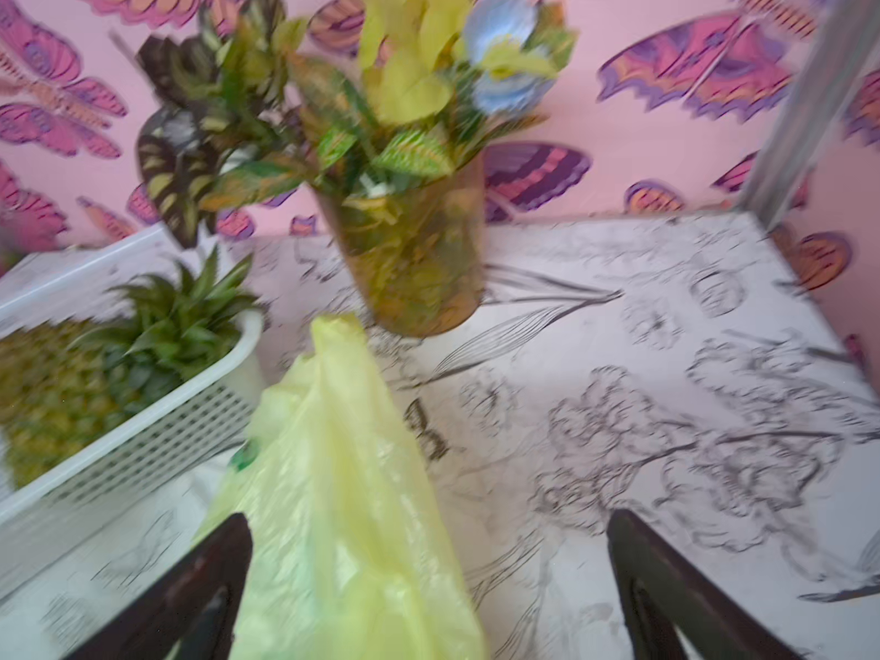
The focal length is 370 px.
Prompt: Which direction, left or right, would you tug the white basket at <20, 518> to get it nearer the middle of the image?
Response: right

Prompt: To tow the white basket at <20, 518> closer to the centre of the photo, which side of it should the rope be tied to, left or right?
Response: right

